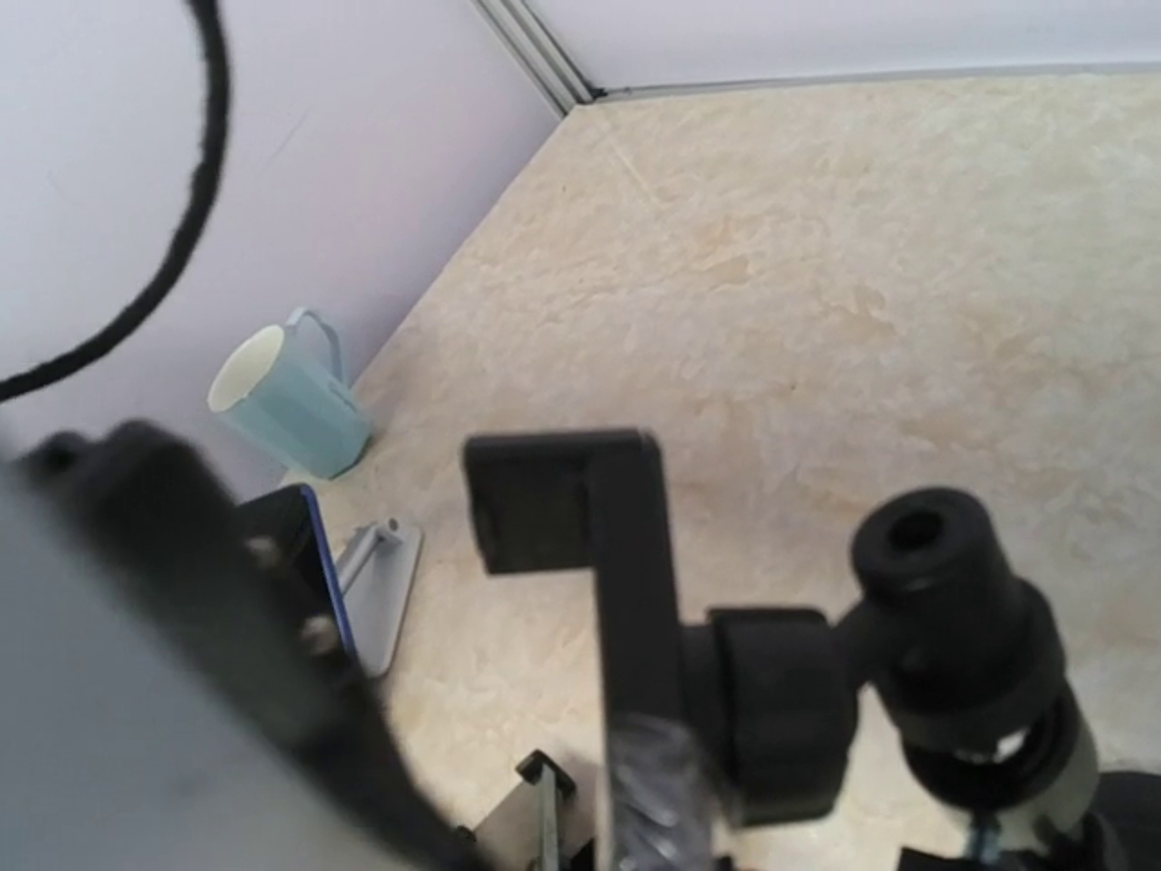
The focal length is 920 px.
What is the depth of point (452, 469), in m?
0.644
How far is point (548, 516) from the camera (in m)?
0.114
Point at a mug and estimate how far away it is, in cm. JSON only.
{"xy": [292, 403], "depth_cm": 66.5}
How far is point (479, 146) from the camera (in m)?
0.892
